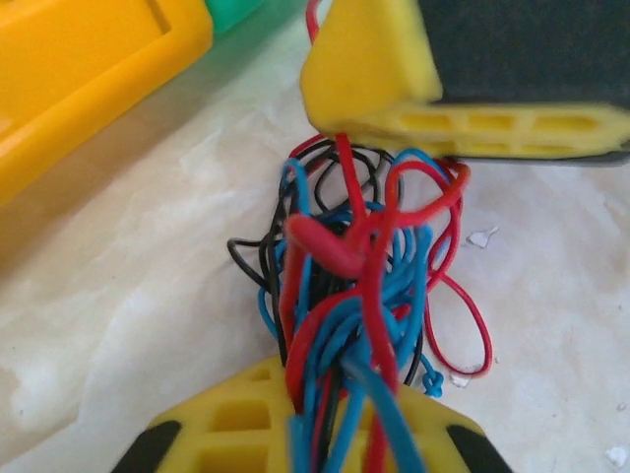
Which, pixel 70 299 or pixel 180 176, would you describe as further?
pixel 180 176

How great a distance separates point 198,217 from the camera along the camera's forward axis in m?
0.118

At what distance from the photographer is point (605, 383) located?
5.04 inches

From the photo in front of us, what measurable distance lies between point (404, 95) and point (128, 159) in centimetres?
9.4

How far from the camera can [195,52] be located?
4.35 inches

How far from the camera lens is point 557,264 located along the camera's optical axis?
14.6 centimetres

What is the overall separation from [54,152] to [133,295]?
0.131ft

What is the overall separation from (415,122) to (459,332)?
0.079 m

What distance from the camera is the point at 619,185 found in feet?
0.582

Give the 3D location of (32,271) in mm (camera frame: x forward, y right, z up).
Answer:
(100, -72, -8)

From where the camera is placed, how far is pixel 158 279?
10.7 cm

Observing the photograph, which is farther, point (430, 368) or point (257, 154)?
point (257, 154)

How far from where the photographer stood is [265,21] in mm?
166

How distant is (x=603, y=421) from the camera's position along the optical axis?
0.399 ft

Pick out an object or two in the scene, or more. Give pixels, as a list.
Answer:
- cables (364, 286)

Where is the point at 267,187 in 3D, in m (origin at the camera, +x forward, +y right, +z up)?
(0.129, -0.014, 0.017)

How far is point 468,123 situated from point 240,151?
8.5 centimetres

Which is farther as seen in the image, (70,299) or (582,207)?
(582,207)
